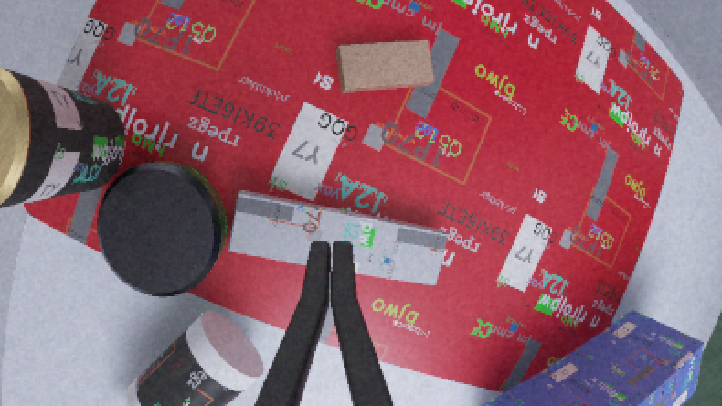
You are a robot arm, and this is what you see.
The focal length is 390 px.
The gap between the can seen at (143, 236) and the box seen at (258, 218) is 4 mm.
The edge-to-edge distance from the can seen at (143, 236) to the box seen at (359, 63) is 107 mm.
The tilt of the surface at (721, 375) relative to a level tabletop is 90 deg.
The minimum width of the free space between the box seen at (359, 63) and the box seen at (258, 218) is 78 mm.
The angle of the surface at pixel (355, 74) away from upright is 89 deg.
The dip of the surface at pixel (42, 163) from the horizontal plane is 90 deg.
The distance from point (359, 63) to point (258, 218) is 119 mm.
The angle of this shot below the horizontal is 77 deg.
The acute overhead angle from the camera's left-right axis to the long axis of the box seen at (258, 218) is 13 deg.
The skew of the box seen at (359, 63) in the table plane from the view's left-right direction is 8 deg.
